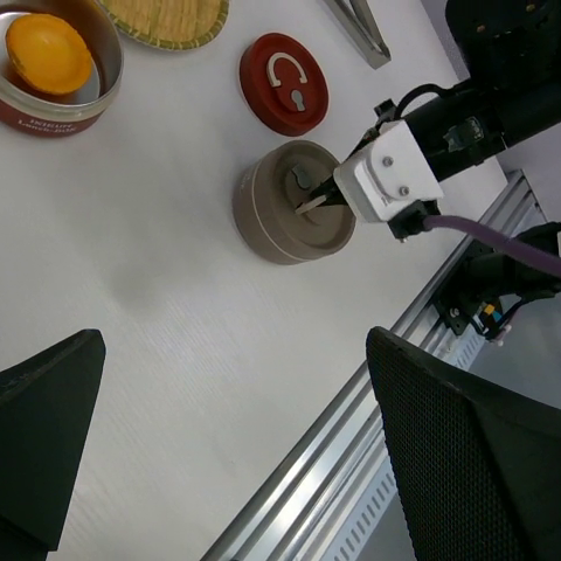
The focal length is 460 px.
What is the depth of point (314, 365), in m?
0.485
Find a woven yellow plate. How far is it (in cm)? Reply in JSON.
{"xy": [166, 23], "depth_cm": 43.8}
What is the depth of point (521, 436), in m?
0.067
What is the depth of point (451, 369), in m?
0.103
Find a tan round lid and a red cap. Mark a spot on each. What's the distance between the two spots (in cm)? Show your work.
Tan round lid: pixel (285, 239), depth ≈ 42.2 cm
Red cap: pixel (285, 90), depth ≈ 50.8 cm
Offset in the image plane ≈ 17.4 cm
Depth offset = 50.8 - 42.2 = 8.6 cm
Straight-line distance = √(offset in the image plane² + depth offset²) = √(17.4² + 8.6²) = 19.4 cm
